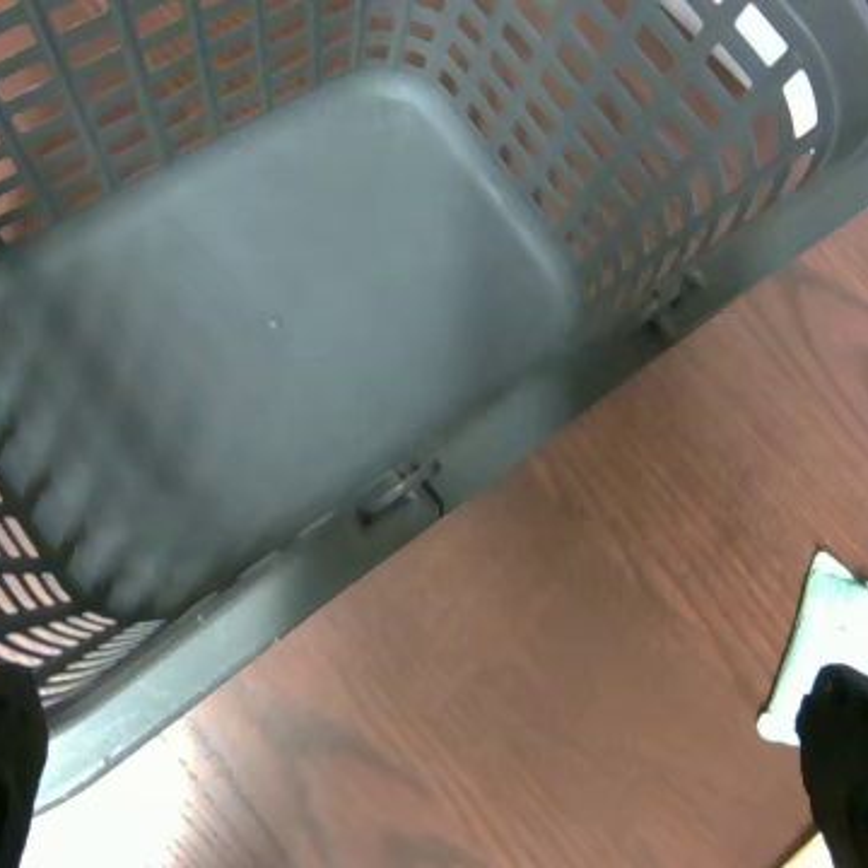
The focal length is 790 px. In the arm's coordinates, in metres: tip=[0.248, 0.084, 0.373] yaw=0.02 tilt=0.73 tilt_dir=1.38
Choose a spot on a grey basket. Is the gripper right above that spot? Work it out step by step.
Grey basket: pixel (68, 399)
Where the gripper would land: (292, 652)
Offset right in the image ≈ -0.141 m
Offset up in the image ≈ 0.145 m
Image right, in the arm's axes = (cos(yaw), sin(yaw)) = (cos(0.02), sin(0.02)) = (1.000, 0.020)
Image up, in the arm's axes = (-sin(yaw), cos(yaw)) = (-0.020, 1.000)
Move = offset right × image right + offset up × image up = -0.141 × (1.000, 0.020) + 0.145 × (-0.020, 1.000) = (-0.144, 0.142) m
Target = tip + move = (0.248, 0.084) + (-0.144, 0.142) = (0.104, 0.226) m
Length of the move = √((-0.144)² + 0.142²) = 0.202 m
Lined up (within 0.02 m)? 0.202 ≥ 0.02, so no
